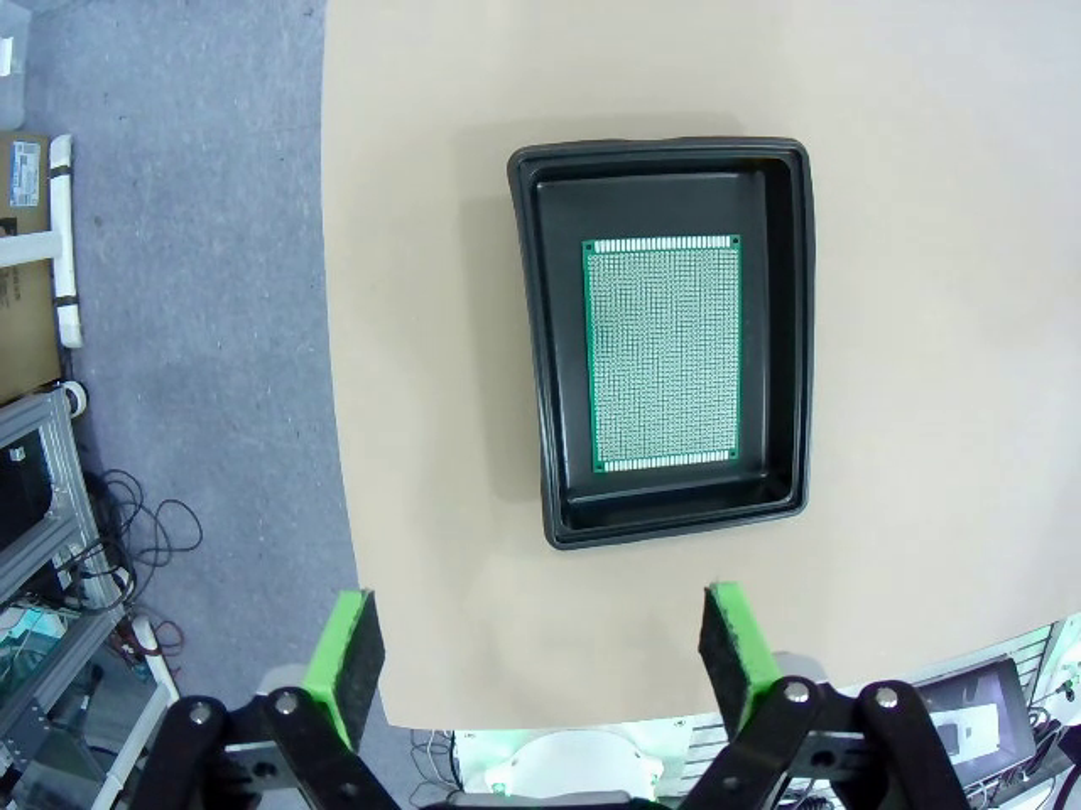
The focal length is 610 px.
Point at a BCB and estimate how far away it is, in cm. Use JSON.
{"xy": [661, 353], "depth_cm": 30.0}
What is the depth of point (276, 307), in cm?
113.3
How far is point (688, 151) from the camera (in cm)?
24.2
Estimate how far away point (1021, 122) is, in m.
0.27
